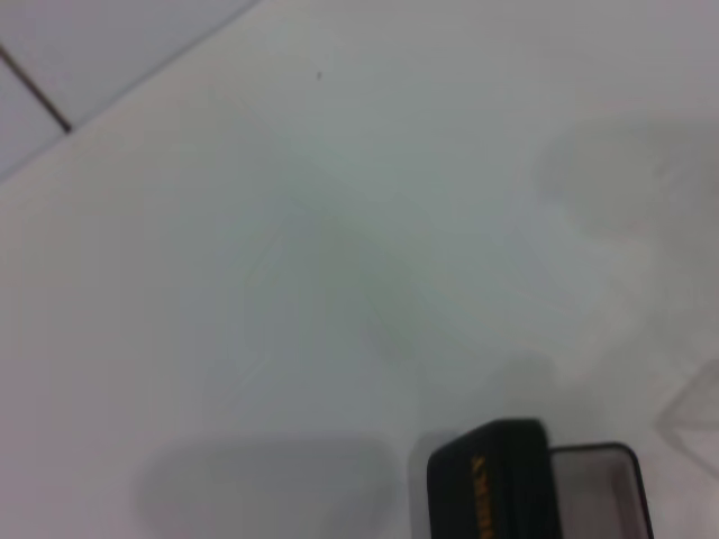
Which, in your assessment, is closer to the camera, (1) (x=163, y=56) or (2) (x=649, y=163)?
(2) (x=649, y=163)

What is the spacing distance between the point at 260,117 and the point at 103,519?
20.8 centimetres

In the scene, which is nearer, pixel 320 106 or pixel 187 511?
pixel 187 511

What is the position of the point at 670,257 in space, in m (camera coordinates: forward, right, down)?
(0.300, 0.138, -0.007)

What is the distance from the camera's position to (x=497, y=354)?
29.3cm

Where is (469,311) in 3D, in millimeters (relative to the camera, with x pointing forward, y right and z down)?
(303, 52, 17)

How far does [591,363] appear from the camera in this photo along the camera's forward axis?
0.286m

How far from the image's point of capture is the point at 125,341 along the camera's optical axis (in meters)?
0.321

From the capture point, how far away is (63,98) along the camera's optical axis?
368mm

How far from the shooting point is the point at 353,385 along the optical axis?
29.6 cm

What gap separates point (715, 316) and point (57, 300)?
29.8 centimetres

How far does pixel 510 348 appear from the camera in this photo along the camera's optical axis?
293 mm

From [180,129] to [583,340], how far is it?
9.10 inches

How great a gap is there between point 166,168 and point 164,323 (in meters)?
0.088

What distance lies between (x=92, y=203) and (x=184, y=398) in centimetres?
12.1

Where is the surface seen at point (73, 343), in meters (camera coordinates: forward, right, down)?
(0.325, -0.131, 0.033)

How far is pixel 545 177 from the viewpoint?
0.325 meters

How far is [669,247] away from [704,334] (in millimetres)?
41

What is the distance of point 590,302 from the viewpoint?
0.297 metres

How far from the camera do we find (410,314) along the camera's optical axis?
0.306m

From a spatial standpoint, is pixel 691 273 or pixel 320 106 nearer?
pixel 691 273
